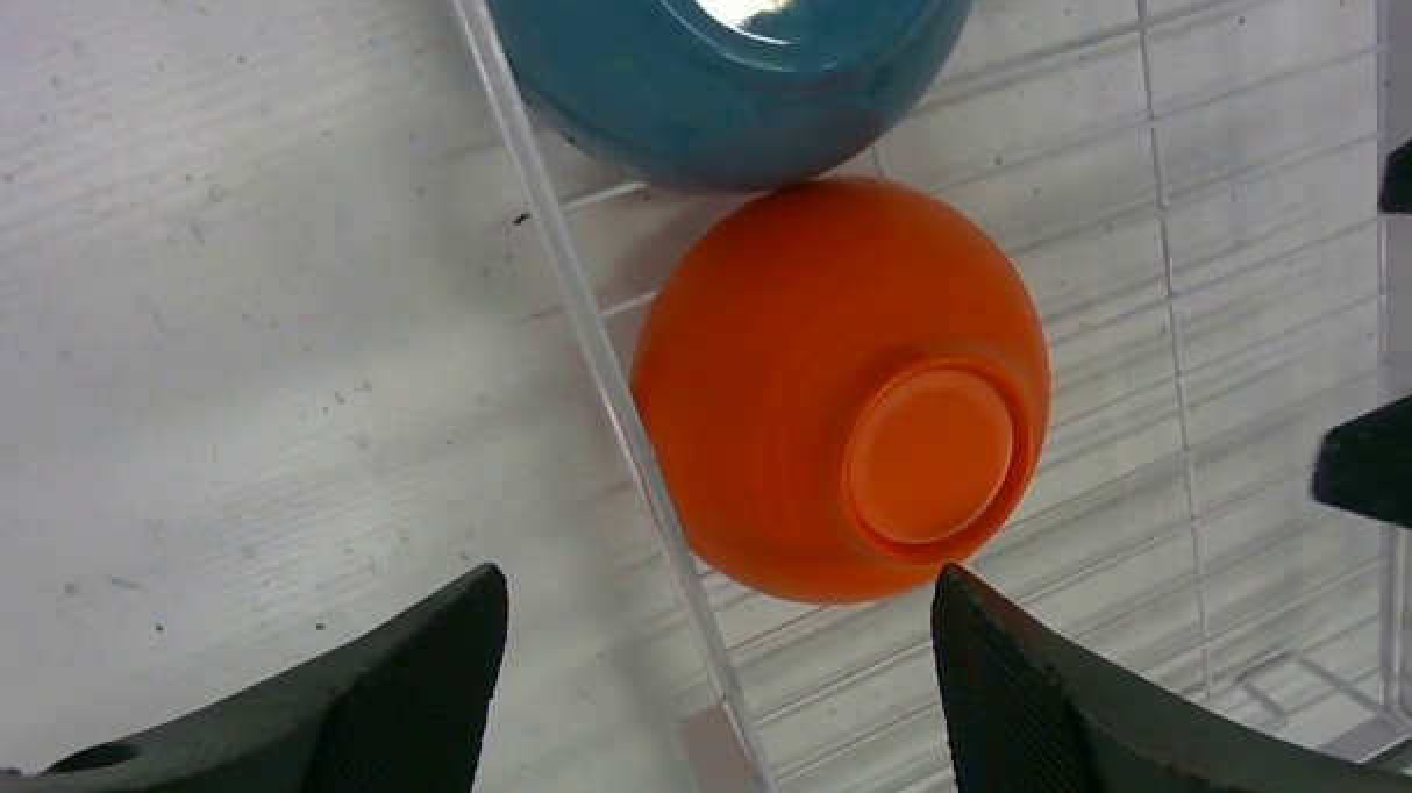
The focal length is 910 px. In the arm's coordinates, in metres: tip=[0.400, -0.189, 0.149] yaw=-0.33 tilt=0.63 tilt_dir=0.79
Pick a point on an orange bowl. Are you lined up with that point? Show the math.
Orange bowl: at (840, 375)
Where the gripper would land if lowered straight down: (585, 428)
Gap right in the picture ≈ 0.040 m
Gap up in the picture ≈ 0.032 m
Picture right, in the arm's axes = (cos(yaw), sin(yaw)) = (cos(-0.33), sin(-0.33)) = (0.946, -0.324)
Picture up, in the arm's axes = (-sin(yaw), cos(yaw)) = (0.324, 0.946)
Move = gap right × picture right + gap up × picture up = 0.040 × (0.946, -0.324) + 0.032 × (0.324, 0.946) = (0.048, 0.017) m
Goal = tip + move = (0.400, -0.189) + (0.048, 0.017) = (0.448, -0.172) m
Length of the move = √(0.048² + 0.017²) = 0.051 m
Lined up (within 0.02 m)? 0.051 ≥ 0.02, so no
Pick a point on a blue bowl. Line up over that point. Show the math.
Blue bowl: at (710, 45)
Where the gripper would land if lowered straight down: (585, 428)
Gap right in the picture ≈ 0.013 m
Gap up in the picture ≈ 0.093 m
Picture right, in the arm's axes = (cos(yaw), sin(yaw)) = (cos(-0.33), sin(-0.33)) = (0.946, -0.324)
Picture up, in the arm's axes = (-sin(yaw), cos(yaw)) = (0.324, 0.946)
Move = gap right × picture right + gap up × picture up = 0.013 × (0.946, -0.324) + 0.093 × (0.324, 0.946) = (0.042, 0.084) m
Goal = tip + move = (0.400, -0.189) + (0.042, 0.084) = (0.442, -0.105) m
Length of the move = √(0.042² + 0.084²) = 0.094 m
Lined up to begin with (within 0.02 m)? 0.094 ≥ 0.02, so no
